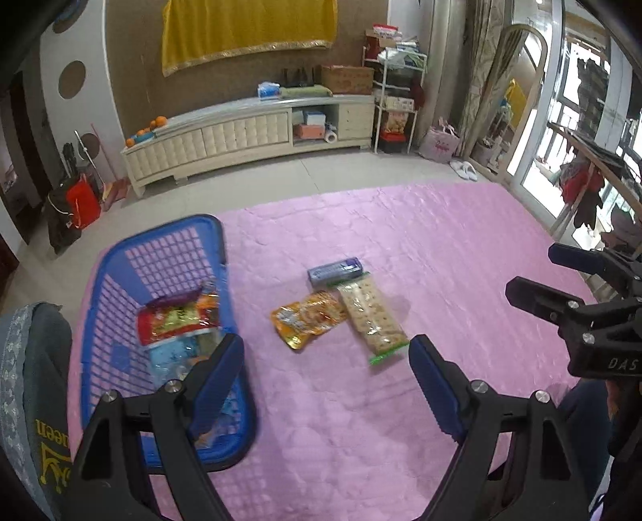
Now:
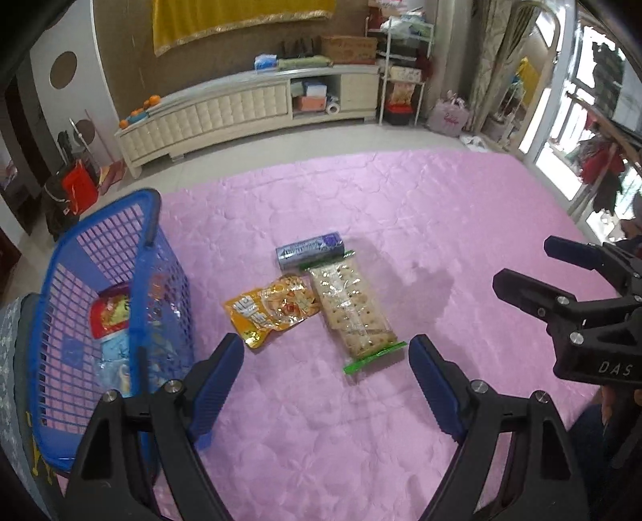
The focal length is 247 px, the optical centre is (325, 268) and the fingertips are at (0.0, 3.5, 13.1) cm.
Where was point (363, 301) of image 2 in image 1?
[380, 310]
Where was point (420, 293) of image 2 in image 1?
[423, 304]
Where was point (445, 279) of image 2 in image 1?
[443, 294]
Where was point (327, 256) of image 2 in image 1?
[349, 276]
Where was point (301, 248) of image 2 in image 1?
[329, 269]
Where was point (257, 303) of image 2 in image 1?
[296, 313]
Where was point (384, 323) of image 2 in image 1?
[398, 326]
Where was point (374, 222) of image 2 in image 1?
[383, 249]
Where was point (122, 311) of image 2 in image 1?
[176, 320]
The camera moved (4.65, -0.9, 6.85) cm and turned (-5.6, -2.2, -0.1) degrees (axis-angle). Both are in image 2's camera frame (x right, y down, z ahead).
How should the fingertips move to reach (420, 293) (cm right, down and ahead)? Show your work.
Match in image 1: (423, 304)
Lens distortion: too large to triangulate
Depth by eye ≈ 26.8 cm
Right of the camera ≈ 10.9 cm
Down from the camera ≈ 2.8 cm
Offset = (right, down, depth) - fingertips = (10.9, 2.8, 26.8) - (0.0, 3.5, 13.1) = (10.9, -0.7, 13.7) cm
Would closing now pinch that exact spot? no
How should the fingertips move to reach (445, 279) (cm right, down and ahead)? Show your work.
Match in image 1: (443, 294)
Lens distortion: too large to triangulate
Depth by eye ≈ 27.8 cm
Right of the camera ≈ 14.9 cm
Down from the camera ≈ 1.4 cm
Offset = (right, down, depth) - fingertips = (14.9, 1.4, 27.8) - (0.0, 3.5, 13.1) = (14.9, -2.1, 14.7) cm
Would closing now pinch that exact spot? no
